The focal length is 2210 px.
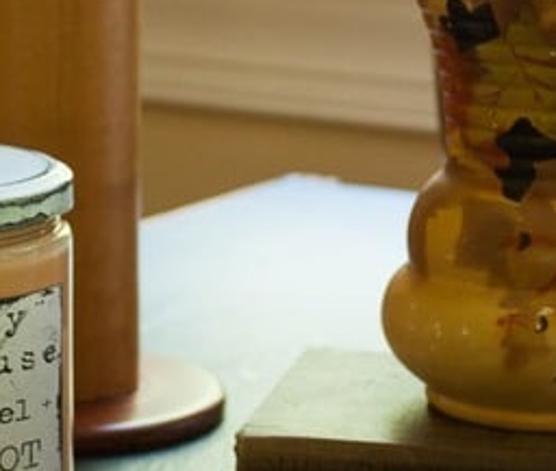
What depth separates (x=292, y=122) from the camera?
1.41 m

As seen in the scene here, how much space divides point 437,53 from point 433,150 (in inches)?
29.7

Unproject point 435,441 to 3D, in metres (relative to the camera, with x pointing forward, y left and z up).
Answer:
(0.59, -0.04, -0.05)

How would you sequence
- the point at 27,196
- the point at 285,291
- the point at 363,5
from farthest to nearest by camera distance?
the point at 363,5 > the point at 285,291 > the point at 27,196

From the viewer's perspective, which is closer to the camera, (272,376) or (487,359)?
(487,359)

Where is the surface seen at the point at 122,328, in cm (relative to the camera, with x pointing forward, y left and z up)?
(71, 5, -3)

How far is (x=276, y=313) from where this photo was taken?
2.87ft

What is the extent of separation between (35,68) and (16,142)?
0.02m

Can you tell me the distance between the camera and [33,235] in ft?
1.86

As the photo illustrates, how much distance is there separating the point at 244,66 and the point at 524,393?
830 millimetres

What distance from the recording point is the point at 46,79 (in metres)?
0.68

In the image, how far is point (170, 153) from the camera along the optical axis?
1462 millimetres

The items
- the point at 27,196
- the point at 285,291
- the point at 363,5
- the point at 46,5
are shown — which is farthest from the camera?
the point at 363,5

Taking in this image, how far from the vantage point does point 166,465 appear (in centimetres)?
68

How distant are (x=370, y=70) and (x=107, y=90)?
0.68 metres

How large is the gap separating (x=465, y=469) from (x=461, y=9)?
0.12m

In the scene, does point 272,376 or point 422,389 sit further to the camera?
point 272,376

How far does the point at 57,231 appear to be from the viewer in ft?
1.90

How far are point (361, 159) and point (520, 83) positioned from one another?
808 mm

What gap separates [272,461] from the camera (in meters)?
0.60

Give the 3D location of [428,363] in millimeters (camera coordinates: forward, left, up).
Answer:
(600, -41, -35)

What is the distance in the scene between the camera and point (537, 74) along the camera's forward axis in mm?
579

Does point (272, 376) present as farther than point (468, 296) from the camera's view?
Yes
